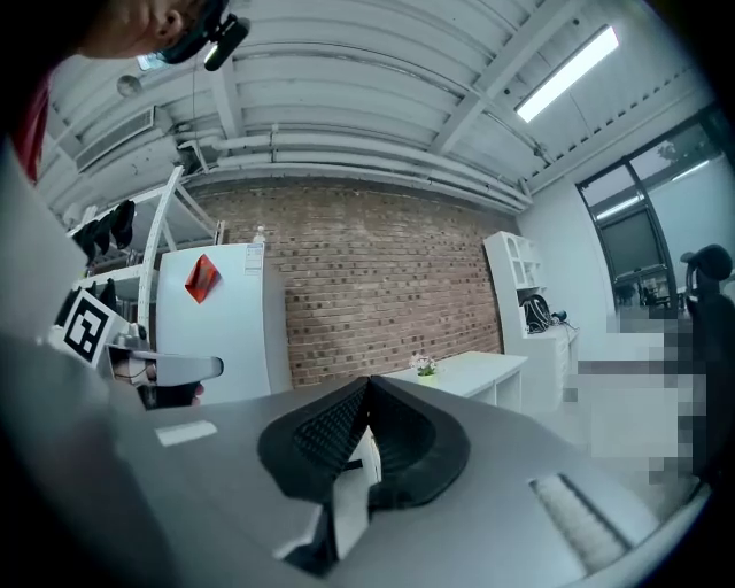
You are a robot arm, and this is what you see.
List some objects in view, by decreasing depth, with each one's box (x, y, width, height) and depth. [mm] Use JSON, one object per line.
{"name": "potted flower plant", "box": [410, 351, 28, 27], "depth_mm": 889}
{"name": "white shelf cabinet", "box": [386, 351, 141, 61], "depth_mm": 812}
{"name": "white refrigerator", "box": [155, 243, 137, 161], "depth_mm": 545}

